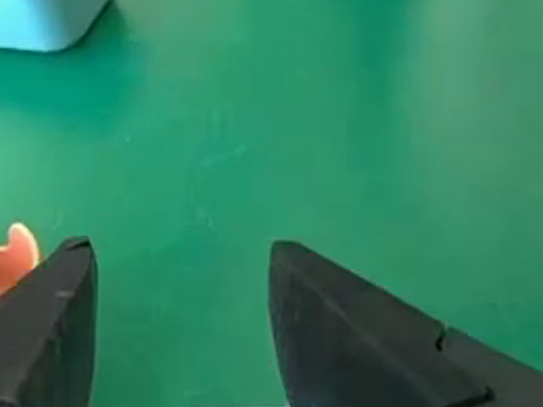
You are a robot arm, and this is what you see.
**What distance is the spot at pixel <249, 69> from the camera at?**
The spot at pixel <249, 69> sits about 41.0 centimetres away.

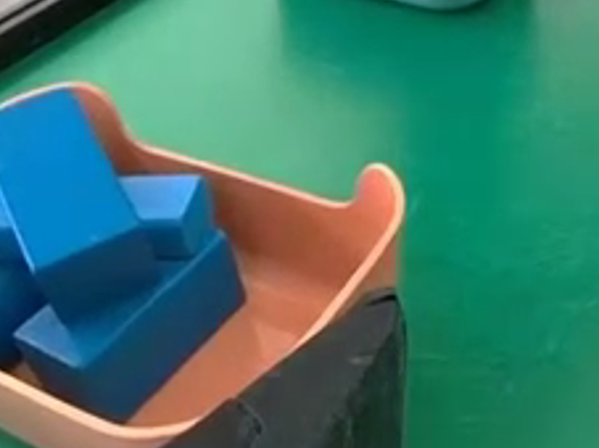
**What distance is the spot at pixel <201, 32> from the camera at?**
The spot at pixel <201, 32> sits about 44.9 centimetres away.

